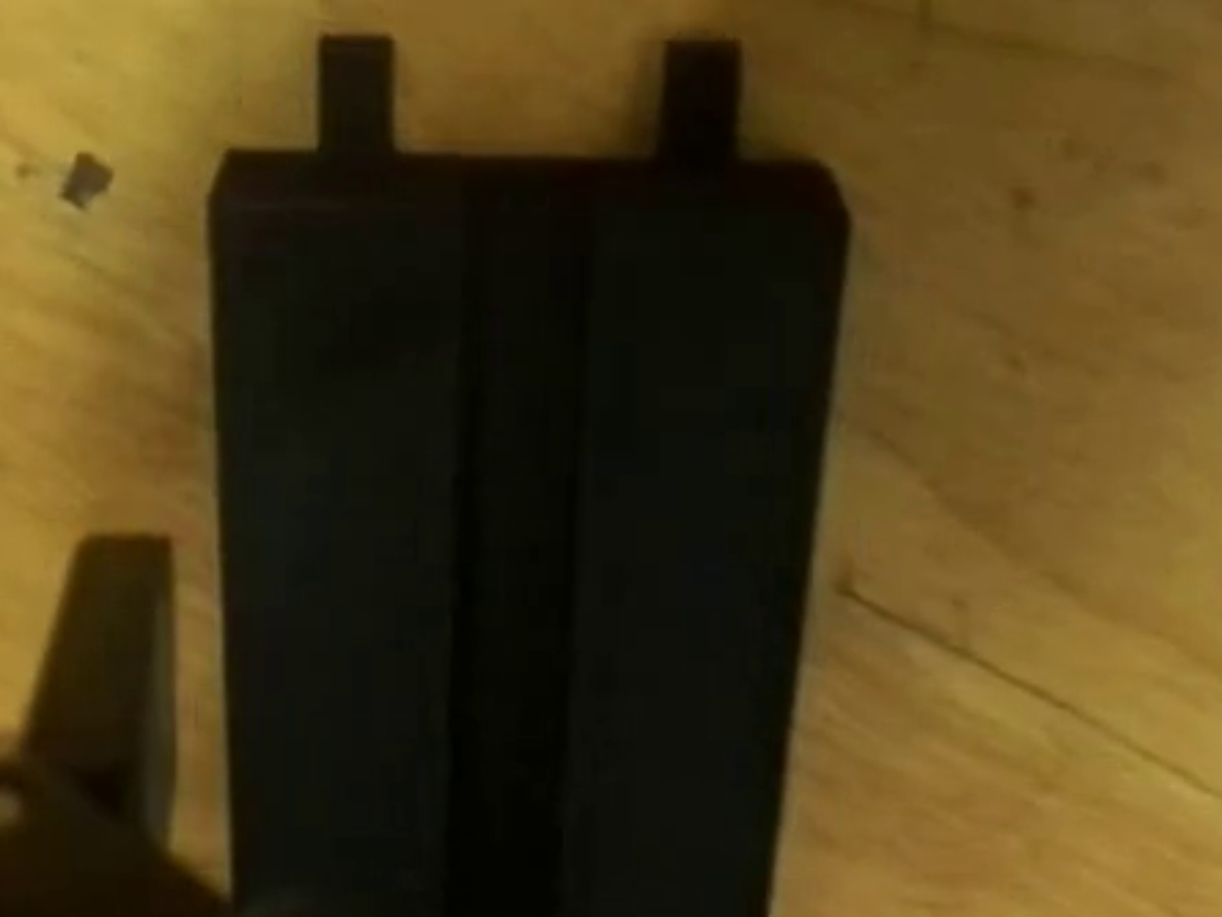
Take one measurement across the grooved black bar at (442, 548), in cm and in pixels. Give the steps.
Real size ~ 6.3 cm
Edge pixels: (218, 545), (814, 555)
Apparent size = sqrt((814 - 218)**2 + (555 - 545)**2) = 596 px
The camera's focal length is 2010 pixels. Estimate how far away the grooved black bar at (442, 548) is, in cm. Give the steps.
Depth = focal length * real size / apparent size = 2010 * 6.3 / 596 = 21.2 cm
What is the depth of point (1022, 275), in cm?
21.4
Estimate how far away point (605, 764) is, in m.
0.225
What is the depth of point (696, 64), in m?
0.205
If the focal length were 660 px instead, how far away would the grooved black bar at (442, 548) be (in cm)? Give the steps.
Depth = focal length * real size / apparent size = 660 * 6.3 / 596 = 7.0 cm
